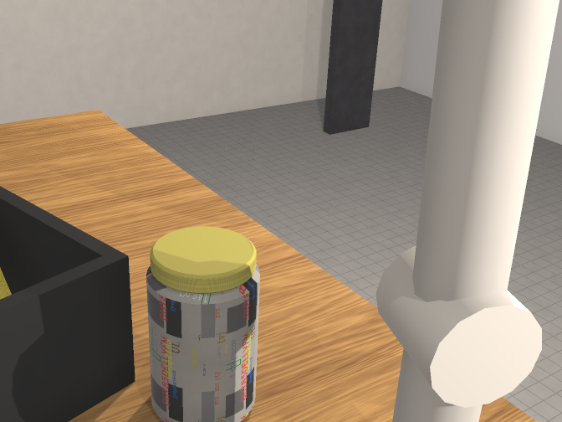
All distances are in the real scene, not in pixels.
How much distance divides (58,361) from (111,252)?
0.09 meters

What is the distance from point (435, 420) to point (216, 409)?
7.34 inches

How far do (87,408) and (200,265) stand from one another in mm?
165

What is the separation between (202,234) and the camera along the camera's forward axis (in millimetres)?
516

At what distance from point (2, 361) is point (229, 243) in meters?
0.18

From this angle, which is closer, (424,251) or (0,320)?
(424,251)

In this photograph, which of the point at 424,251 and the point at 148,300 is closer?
the point at 424,251

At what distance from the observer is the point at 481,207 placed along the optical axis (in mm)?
323

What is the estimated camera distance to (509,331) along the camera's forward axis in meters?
0.35

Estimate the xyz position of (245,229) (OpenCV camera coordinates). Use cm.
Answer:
(-4.3, 2.2, 83.5)

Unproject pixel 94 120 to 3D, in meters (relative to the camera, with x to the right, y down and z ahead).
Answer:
(-0.321, -0.154, 1.174)

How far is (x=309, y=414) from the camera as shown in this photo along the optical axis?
548mm

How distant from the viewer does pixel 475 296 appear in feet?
1.13

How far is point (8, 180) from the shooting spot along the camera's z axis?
0.93m

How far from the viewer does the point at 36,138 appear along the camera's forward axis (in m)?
1.08

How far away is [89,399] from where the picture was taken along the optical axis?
1.763ft

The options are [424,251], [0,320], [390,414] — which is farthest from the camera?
[390,414]
